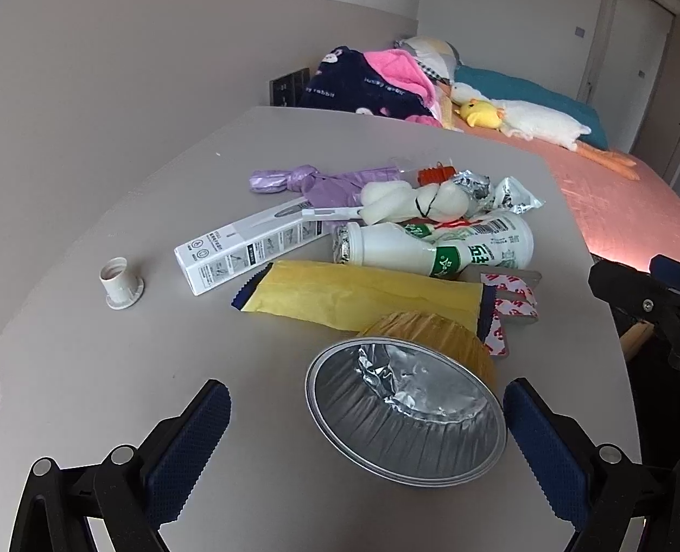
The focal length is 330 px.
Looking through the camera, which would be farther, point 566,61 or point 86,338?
point 566,61

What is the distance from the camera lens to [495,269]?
19.6 centimetres

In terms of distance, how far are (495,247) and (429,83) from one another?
557 millimetres

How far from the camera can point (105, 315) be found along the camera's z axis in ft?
0.65

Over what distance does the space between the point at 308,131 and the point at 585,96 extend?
4331 mm

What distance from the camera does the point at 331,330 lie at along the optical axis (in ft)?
0.65

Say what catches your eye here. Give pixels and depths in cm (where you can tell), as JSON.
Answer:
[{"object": "closed door", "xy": [633, 50]}, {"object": "foil cup", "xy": [405, 414], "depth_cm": 15.6}, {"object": "tabletop", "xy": [69, 359]}]

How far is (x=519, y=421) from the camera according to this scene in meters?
0.09

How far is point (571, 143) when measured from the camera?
1.33 meters

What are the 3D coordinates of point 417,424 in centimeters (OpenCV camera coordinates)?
(3.8, 7.4, 15.2)

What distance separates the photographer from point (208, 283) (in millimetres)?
216

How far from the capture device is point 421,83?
23.81 inches

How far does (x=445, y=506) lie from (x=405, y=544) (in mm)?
27

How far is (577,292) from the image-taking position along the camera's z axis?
23.0 cm

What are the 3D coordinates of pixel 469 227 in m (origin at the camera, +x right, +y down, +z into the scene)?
(0.088, -0.034, 0.215)

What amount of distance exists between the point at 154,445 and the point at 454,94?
73.44 inches

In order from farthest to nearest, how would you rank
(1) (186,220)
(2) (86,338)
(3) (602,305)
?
(1) (186,220) → (3) (602,305) → (2) (86,338)

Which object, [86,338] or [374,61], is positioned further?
[374,61]
